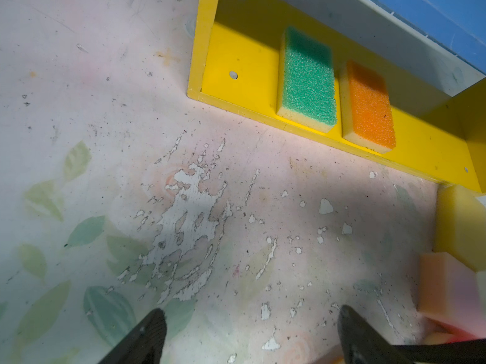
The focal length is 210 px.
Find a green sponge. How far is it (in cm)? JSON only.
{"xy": [309, 80], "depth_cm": 24.3}
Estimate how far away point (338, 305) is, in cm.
21.3
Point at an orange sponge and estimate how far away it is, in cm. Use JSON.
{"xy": [370, 105], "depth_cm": 27.5}
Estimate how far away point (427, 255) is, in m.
0.27
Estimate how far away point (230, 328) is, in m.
0.17
